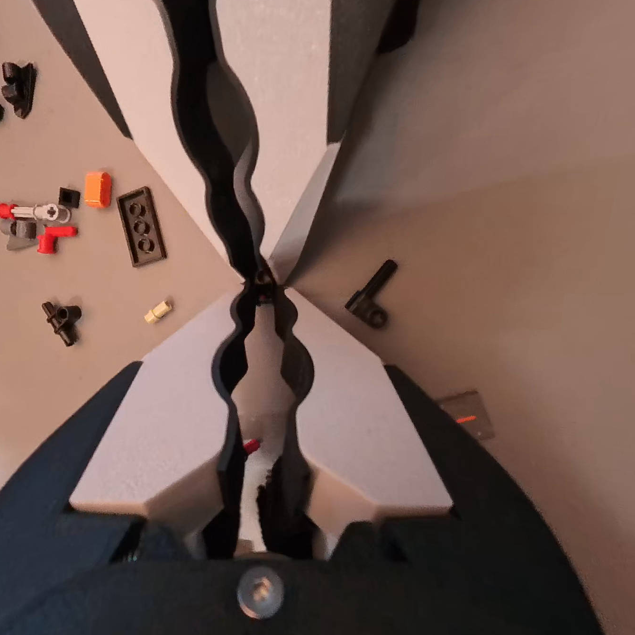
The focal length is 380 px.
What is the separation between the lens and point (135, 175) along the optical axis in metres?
0.161

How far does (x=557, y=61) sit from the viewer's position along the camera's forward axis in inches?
5.51

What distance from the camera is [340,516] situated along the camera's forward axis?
0.221 ft

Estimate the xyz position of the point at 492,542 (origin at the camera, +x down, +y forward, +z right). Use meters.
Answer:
(0.035, 0.062, 0.026)

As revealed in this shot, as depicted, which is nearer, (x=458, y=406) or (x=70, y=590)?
(x=70, y=590)

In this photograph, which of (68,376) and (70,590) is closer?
(70,590)

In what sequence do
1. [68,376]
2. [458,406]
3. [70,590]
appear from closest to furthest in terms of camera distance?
[70,590], [458,406], [68,376]

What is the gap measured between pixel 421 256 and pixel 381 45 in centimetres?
7.1

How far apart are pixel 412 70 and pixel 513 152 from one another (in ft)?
0.151

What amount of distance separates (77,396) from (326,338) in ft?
0.462

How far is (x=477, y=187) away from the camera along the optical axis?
0.475ft

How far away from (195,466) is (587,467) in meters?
0.140

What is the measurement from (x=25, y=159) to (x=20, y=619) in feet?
0.656

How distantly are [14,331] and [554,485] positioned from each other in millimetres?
243

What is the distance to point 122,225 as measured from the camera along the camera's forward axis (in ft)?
0.524

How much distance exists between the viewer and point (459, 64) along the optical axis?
5.65 inches

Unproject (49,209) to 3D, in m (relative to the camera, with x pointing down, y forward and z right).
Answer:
(-0.049, 0.160, -0.123)

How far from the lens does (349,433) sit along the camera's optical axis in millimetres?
77

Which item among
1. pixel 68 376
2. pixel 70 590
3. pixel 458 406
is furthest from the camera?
pixel 68 376

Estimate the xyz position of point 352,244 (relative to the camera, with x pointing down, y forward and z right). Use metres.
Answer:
(-0.028, 0.151, 0.012)

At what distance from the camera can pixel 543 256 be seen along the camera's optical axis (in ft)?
0.471

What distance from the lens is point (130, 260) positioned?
16.4 centimetres
